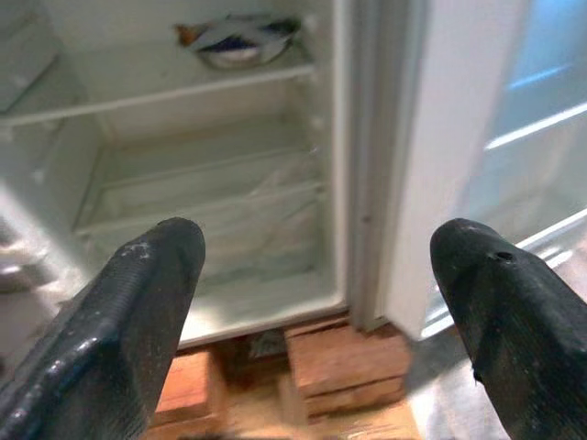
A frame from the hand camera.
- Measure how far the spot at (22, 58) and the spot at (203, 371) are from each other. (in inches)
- 21 in
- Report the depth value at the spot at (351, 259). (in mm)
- 548 mm
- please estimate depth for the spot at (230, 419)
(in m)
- 0.78 m
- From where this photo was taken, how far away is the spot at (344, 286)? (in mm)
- 632 mm
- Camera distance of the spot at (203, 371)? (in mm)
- 654 mm
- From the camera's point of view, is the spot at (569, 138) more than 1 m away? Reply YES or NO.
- NO
